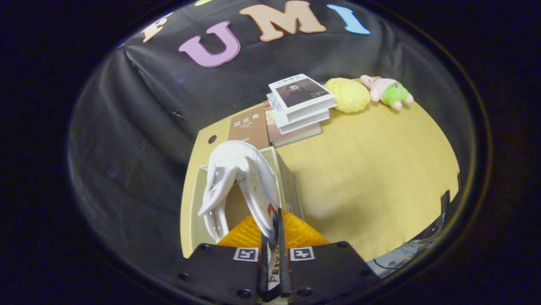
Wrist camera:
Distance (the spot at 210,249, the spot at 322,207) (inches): 12.0
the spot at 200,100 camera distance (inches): 26.7
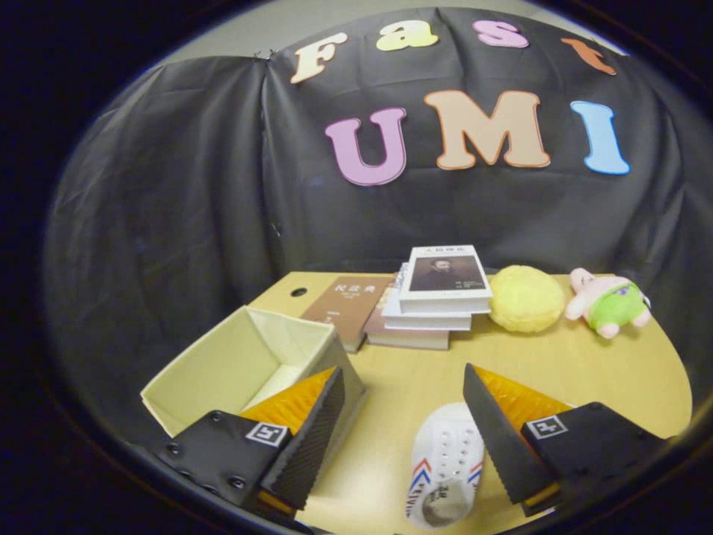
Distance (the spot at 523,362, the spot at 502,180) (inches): 23.3
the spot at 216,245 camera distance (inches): 32.8
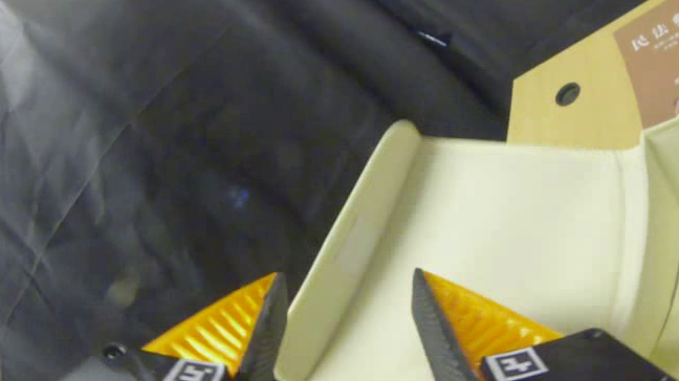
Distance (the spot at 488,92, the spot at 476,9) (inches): 9.9
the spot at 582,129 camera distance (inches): 17.3
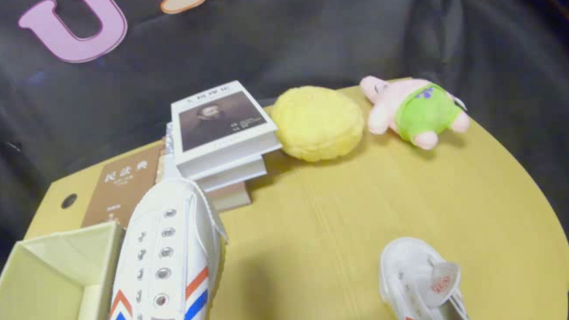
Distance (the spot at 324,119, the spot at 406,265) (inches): 11.2
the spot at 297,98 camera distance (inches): 20.7
